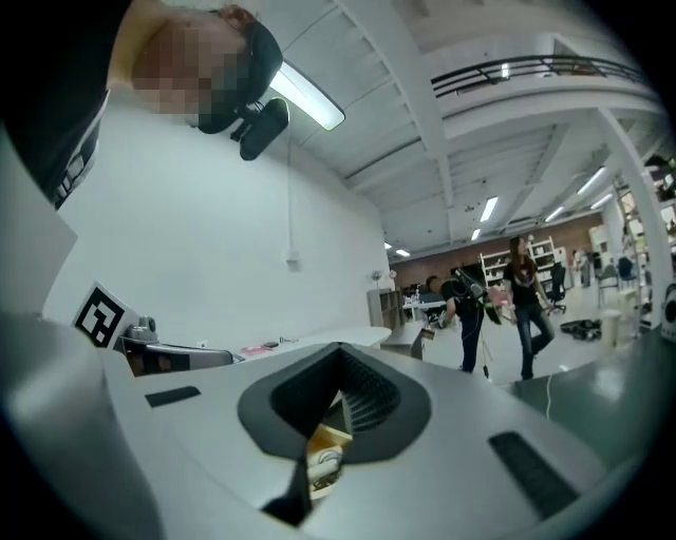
**If I drew a straight line from the spot at column 410, row 335 to the spot at column 444, row 331, how long would it be?
(A) 2.15 meters
(B) 4.18 meters**
A

**Is the distance from the camera to the spot at column 456, row 160 smaller than the distance from the camera to the spot at column 205, row 250?
(A) No
(B) Yes**
A

**Is the spot at column 410, row 335 more distant from the camera than 0.7 meters?
(A) Yes
(B) No**
A

